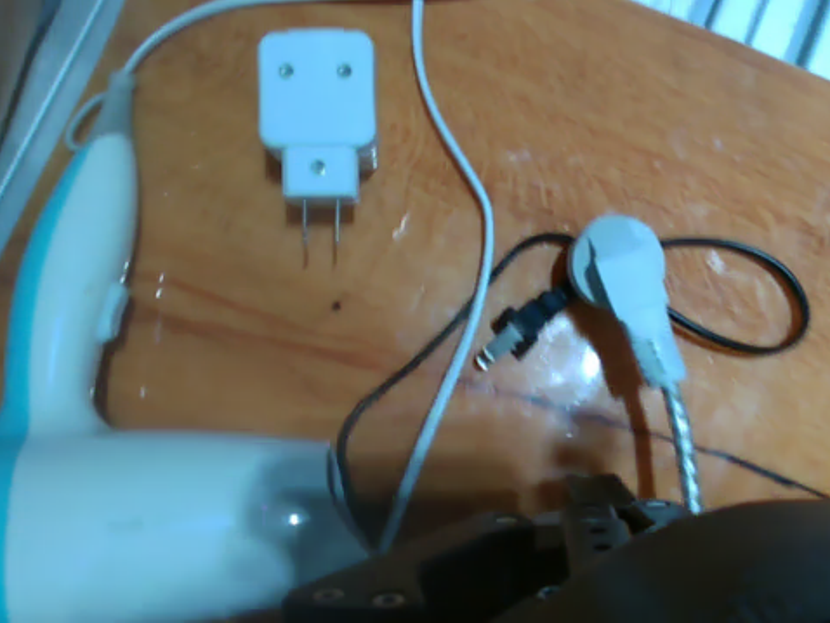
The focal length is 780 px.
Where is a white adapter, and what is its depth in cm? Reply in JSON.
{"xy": [318, 127], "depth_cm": 29.5}
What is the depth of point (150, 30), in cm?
34.6
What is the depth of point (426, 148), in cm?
34.1
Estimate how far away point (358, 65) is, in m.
0.298
